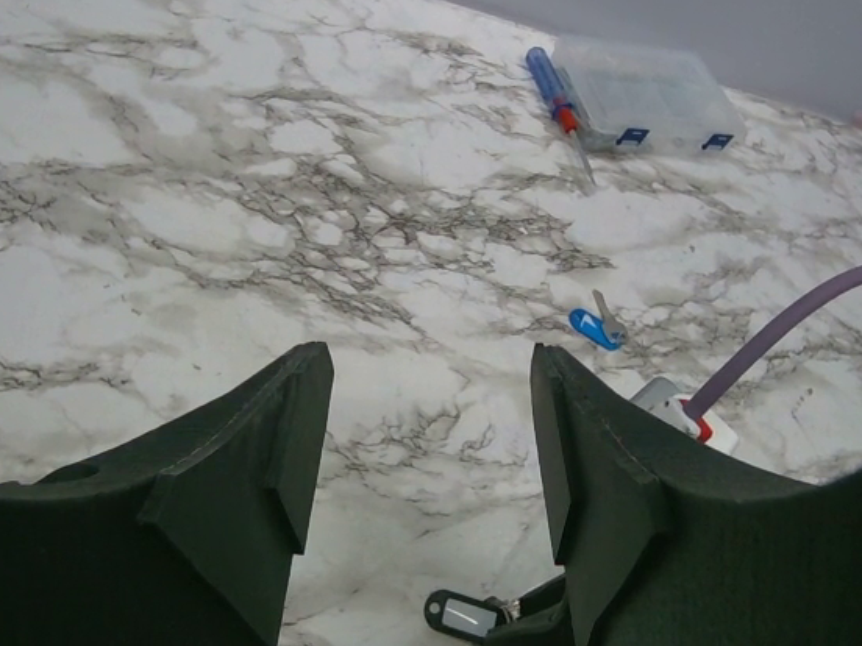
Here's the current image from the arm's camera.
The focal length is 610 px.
> How far across, left or right, is the black key tag seen at [461, 617] from the jaws?
right: 9 mm
